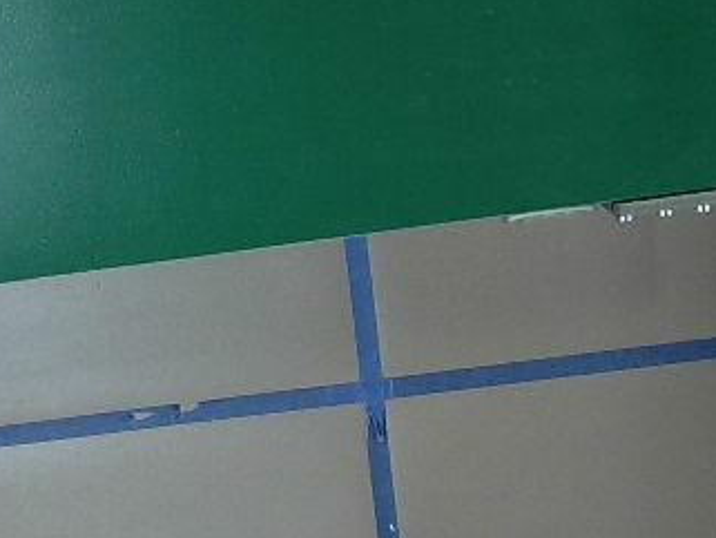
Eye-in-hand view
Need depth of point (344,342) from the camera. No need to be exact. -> Looks like 46 centimeters.
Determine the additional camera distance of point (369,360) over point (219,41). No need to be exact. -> Close to 11 centimeters.
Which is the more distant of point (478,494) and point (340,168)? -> The farther one is point (478,494).
